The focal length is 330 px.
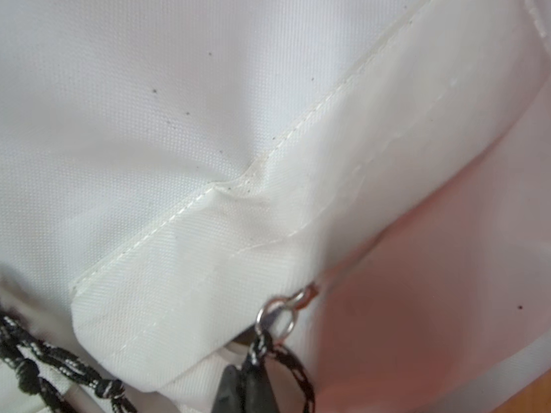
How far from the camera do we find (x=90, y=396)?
5.39 inches

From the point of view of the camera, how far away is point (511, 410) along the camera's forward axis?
0.882 ft

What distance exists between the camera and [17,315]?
0.123 m

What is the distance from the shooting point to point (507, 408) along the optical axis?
0.267 metres

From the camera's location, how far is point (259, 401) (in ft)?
0.262

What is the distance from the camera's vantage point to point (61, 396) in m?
0.134

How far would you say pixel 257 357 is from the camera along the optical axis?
124mm

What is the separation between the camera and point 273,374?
139 millimetres
